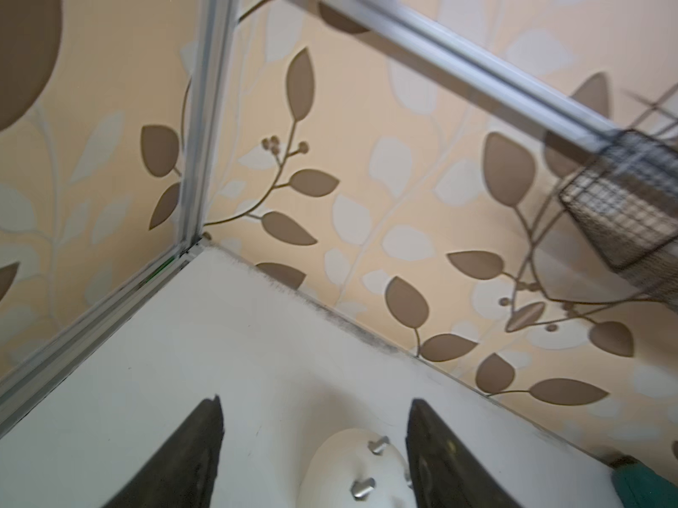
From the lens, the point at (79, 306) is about 34.7 centimeters away.
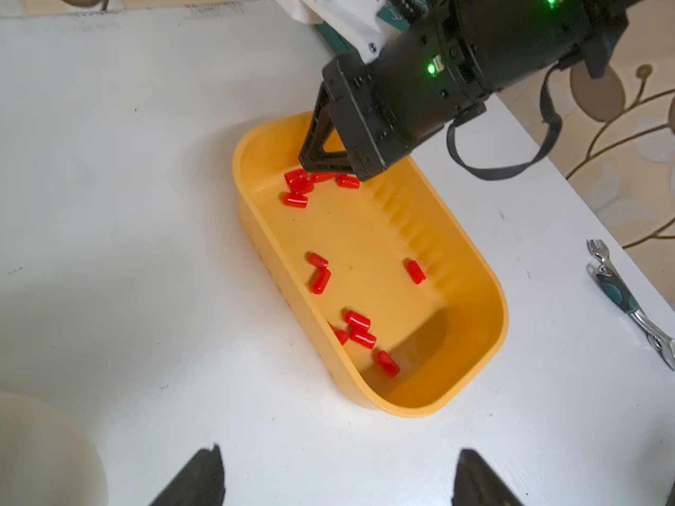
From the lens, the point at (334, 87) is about 22.9 centimeters away.
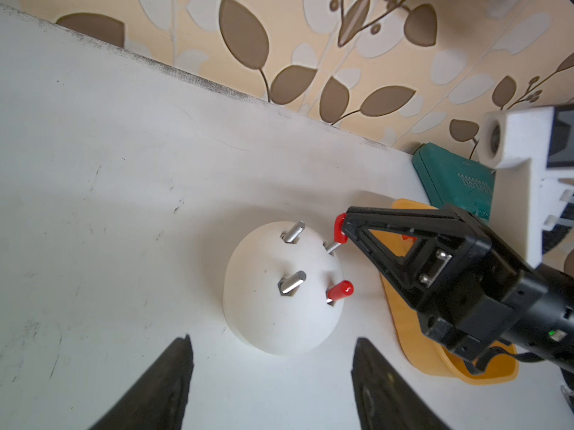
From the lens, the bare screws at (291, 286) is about 18.2 centimeters away.
